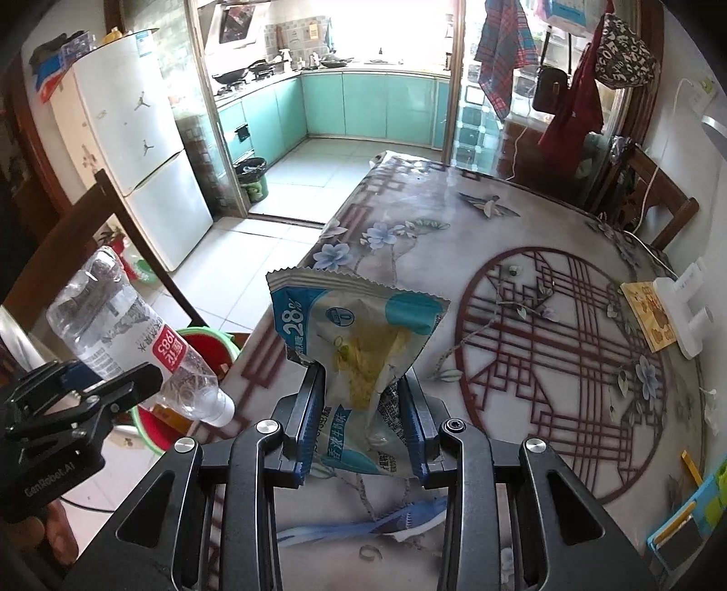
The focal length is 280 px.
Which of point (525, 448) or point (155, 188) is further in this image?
point (155, 188)

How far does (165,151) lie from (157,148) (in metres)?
0.06

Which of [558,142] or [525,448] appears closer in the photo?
[525,448]

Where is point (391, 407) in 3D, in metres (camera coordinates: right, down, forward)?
(0.013, 0.045, 0.108)

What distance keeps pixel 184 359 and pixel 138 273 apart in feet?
5.77

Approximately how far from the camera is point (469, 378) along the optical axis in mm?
295

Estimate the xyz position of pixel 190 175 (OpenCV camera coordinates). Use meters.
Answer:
(-1.033, -0.749, 1.362)

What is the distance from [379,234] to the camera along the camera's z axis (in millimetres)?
443

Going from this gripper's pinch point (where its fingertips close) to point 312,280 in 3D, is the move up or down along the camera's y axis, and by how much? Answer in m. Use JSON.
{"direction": "up", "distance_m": 0.044}

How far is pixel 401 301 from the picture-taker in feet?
0.36

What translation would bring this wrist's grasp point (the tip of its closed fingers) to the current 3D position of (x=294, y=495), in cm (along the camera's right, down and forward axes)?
(-6.6, 16.3, 9.6)

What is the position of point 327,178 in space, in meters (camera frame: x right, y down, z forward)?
(-0.240, -0.909, 1.985)

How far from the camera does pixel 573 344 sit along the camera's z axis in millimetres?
307

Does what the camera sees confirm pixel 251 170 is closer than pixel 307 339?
No

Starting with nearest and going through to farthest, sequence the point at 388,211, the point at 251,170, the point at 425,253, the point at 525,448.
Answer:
the point at 525,448 → the point at 425,253 → the point at 388,211 → the point at 251,170

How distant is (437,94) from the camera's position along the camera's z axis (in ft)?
5.91

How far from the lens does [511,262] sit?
1.319ft

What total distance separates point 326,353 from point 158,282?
1826mm

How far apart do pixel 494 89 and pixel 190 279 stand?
174.5cm

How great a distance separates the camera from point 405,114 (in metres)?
2.07

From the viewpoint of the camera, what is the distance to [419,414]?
0.283 feet

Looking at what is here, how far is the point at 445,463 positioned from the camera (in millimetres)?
68

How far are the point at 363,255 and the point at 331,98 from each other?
2.51 m

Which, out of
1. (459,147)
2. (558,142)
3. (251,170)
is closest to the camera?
(558,142)

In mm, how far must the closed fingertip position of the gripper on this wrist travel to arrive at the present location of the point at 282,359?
215

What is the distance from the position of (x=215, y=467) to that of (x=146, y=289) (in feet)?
6.23

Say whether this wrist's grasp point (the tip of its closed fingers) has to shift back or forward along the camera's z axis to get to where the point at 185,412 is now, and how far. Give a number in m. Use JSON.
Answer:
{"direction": "forward", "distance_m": 0.031}
